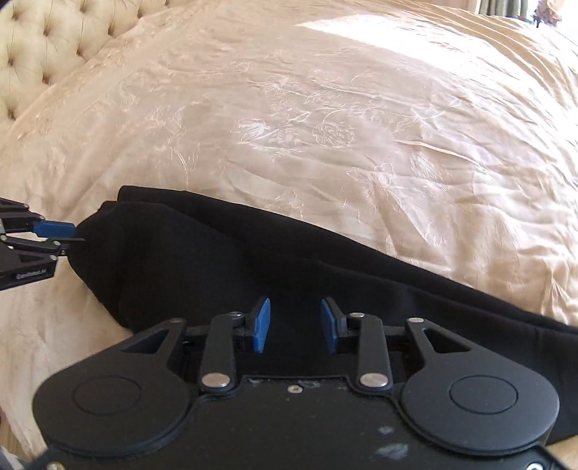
- the point at (292, 184) depth: 30 centimetres
- distance from camera to the point at (192, 303): 20 centimetres
- the point at (165, 234) z distance from camera: 25 centimetres
- lens-to-point at (130, 197) distance: 29 centimetres
- range to the point at (428, 354): 6 centimetres
- straight-line distance the point at (292, 184) to the point at (165, 234): 15 centimetres
- estimated depth of the point at (340, 125): 34 centimetres
